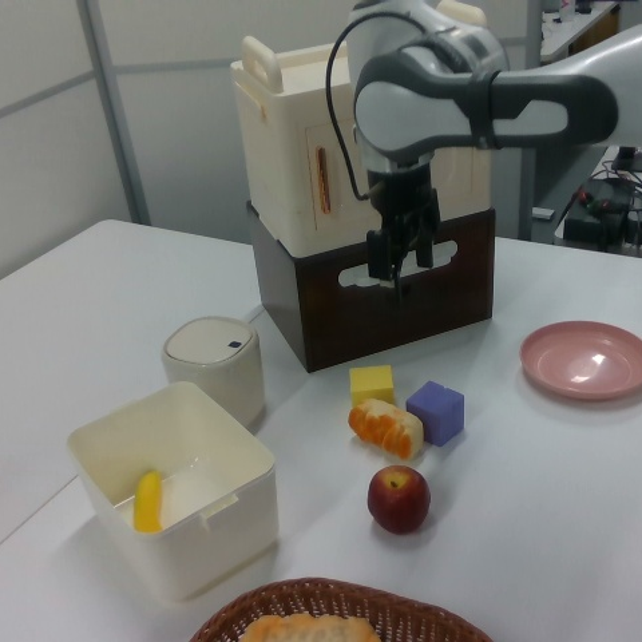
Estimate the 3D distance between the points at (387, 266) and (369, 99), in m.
0.239
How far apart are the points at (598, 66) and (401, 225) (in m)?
0.347
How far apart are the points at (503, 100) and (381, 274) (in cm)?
30.9
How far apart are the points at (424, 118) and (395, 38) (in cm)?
14.4
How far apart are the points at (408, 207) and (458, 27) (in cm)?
21.0
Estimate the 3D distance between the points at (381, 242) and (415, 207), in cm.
5.7
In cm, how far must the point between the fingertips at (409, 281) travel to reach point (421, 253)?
4.7
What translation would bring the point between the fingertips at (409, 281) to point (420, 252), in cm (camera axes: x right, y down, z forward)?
1.6, -4.0, 2.2
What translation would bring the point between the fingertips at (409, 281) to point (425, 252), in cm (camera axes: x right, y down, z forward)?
2.2, -3.9, 1.7
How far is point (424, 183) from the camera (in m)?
0.948
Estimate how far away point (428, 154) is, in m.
0.927
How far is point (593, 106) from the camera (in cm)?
66.8
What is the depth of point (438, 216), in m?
1.052
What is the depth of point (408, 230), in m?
0.976
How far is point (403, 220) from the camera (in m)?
0.973
